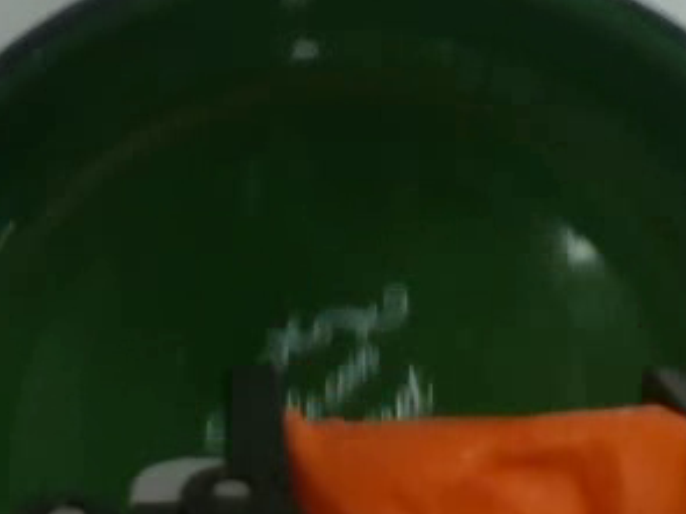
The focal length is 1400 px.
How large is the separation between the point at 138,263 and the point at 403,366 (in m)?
0.063

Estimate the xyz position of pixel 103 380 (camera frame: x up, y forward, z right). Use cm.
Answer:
(-2.7, 30.6, -5.2)

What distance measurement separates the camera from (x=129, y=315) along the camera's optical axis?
30.9 cm

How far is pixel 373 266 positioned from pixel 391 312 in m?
0.011

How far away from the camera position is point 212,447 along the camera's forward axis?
30.4 centimetres

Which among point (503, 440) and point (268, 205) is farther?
point (268, 205)

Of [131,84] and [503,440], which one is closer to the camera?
[503,440]

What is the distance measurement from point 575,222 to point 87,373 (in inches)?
4.45

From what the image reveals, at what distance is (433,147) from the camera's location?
12.55 inches

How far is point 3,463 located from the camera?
30.0 centimetres

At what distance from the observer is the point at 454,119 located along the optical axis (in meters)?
0.319

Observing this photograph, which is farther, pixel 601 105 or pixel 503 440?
pixel 601 105

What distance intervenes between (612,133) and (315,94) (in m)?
0.066

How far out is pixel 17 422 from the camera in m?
0.303

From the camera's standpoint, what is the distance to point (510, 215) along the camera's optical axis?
31.7 cm

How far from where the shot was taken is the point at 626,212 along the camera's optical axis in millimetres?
317

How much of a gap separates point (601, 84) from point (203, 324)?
10.2cm

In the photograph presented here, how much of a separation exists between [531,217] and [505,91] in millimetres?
29

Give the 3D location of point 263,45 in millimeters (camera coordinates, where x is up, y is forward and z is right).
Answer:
(47, 311, -18)

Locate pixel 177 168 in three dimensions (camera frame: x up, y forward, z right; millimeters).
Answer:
(20, 315, -37)

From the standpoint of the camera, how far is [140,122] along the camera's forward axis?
312 millimetres
